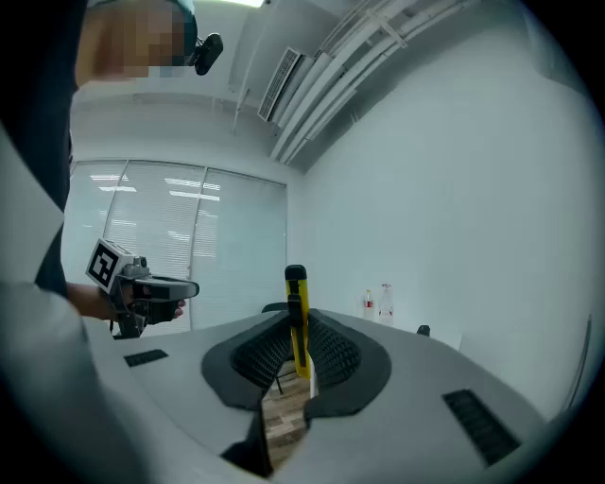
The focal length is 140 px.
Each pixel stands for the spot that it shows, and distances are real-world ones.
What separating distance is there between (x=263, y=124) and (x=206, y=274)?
8.242 ft

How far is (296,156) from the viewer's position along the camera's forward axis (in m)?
2.250

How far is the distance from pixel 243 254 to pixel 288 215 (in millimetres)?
815

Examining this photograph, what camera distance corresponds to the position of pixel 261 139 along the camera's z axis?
1987mm

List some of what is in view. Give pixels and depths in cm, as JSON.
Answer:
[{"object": "utility knife", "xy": [298, 296], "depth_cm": 10.6}]

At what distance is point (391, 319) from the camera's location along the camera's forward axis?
2.761 feet

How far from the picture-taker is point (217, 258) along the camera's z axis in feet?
4.771

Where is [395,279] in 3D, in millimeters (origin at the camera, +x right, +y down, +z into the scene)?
(652, 278, 880)

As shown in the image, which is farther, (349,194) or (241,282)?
(241,282)

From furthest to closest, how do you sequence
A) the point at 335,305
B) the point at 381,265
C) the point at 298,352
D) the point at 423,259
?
the point at 335,305, the point at 381,265, the point at 423,259, the point at 298,352

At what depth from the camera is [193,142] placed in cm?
147.3

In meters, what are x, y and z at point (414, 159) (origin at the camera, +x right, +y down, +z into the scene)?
(0.805, -0.578, 0.792)

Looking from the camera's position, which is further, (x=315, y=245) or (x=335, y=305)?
(x=315, y=245)

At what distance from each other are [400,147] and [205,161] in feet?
7.118

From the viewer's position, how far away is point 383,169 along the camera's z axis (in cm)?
102.3

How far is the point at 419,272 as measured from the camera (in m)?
0.748

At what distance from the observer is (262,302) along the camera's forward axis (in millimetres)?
1598

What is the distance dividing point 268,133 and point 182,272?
7.904 feet
